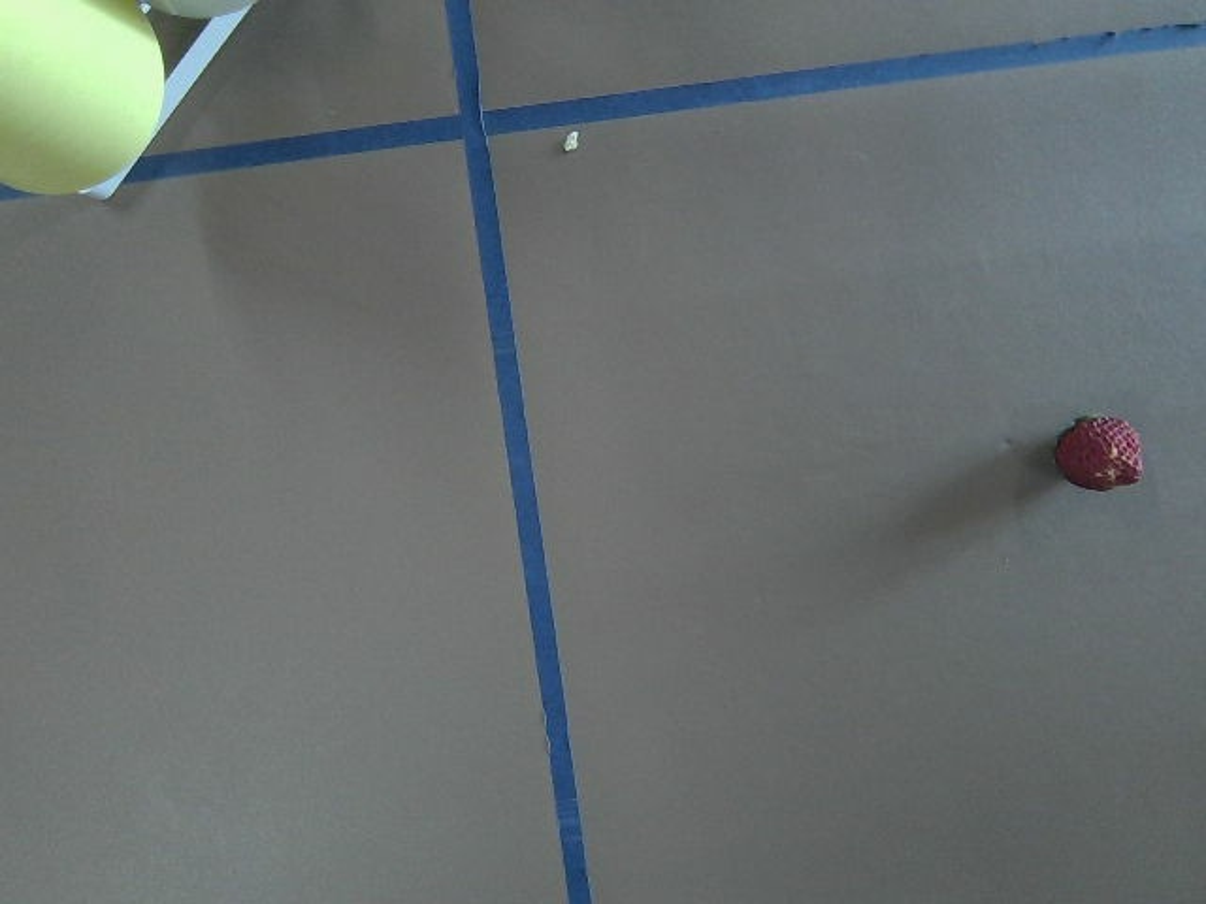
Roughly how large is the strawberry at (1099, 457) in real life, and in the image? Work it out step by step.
Physical span ≈ 2.9 cm
Edges: (1099, 417), (1099, 490)
Span in the image = 490 − 417 = 73 px
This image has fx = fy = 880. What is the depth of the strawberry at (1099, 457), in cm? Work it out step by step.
Distance = focal length × physical span ÷ span in the image = 880 × 2.9 ÷ 73 = 35.0 cm
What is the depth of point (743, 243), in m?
0.363
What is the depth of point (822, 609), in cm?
37.6
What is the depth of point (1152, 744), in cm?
38.2
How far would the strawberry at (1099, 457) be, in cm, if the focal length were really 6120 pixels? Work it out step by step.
Distance = focal length × physical span ÷ span in the image = 6120 × 2.9 ÷ 73 = 243.1 cm
